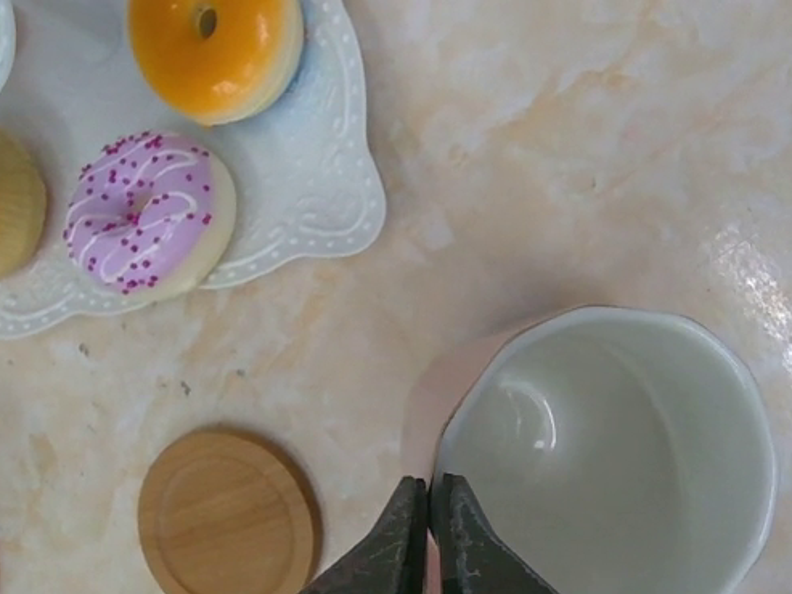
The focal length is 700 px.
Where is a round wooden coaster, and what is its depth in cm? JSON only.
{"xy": [225, 501], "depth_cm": 30.4}
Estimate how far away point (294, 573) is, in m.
0.298
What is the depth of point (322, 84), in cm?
26.9
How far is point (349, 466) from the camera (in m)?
0.294
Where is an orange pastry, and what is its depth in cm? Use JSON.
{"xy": [216, 47], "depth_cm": 25.3}
